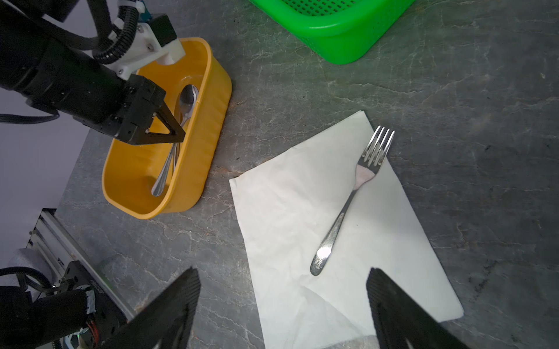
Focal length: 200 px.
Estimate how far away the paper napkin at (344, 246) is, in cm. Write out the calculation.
True span ≈ 19.5 cm
Opposite edges: (254, 292), (414, 211)
Span in the image = √((414 − 254)² + (292 − 211)²) = 179 px
Depth = focal length × true span / span in the image = 200 × 19.5 / 179 = 21.8 cm
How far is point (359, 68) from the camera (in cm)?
24.5
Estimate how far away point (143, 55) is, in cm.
22.2
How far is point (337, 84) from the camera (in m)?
0.252
